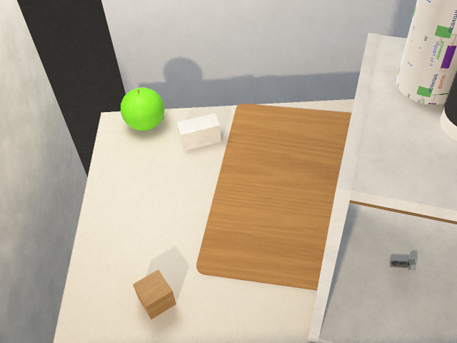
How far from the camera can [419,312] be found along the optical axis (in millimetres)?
686

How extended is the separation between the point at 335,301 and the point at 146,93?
505mm

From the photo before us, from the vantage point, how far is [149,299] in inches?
27.15

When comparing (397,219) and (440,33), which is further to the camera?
(397,219)

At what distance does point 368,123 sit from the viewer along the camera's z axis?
482 millimetres

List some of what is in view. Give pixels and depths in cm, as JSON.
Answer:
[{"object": "bolt", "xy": [403, 264], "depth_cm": 72.4}]

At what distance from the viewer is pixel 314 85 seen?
51.30 inches

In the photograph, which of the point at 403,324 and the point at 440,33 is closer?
the point at 440,33

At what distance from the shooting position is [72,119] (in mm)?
2142

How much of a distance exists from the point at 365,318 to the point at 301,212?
20.5 cm

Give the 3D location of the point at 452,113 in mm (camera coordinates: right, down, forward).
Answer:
(204, -53, 452)

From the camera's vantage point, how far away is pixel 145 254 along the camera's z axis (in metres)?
0.787

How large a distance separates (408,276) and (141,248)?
1.338ft

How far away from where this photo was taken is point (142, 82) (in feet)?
4.200

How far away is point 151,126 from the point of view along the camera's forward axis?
94.2cm

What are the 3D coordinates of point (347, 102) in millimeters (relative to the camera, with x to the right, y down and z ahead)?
(240, -139, 1001)

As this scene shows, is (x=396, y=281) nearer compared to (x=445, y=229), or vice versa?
(x=396, y=281)

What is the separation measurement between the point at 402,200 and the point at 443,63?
13.5 centimetres
